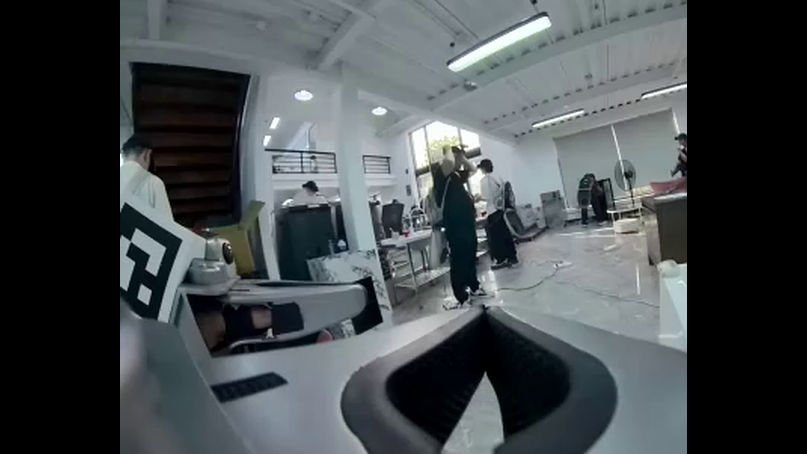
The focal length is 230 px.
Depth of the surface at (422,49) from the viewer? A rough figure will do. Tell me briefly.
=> The surface at (422,49) is at a depth of 3.2 m.
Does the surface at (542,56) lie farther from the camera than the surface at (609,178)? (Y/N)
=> N
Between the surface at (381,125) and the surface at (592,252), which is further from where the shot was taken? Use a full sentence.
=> Of the pair the surface at (592,252) and the surface at (381,125), the one farther out is the surface at (381,125).
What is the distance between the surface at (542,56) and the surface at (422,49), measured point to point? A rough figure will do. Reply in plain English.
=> Straight-line distance, the surface at (542,56) to the surface at (422,49): 2.3 m.
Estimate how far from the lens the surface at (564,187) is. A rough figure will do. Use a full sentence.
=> Looking through the camera, the surface at (564,187) is about 5.6 m away.
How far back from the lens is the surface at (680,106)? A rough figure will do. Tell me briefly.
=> The scene depth at the surface at (680,106) is 2.6 m.
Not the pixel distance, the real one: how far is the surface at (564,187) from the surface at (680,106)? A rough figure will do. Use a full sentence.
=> Between the surface at (564,187) and the surface at (680,106), the distance is 4.4 m.
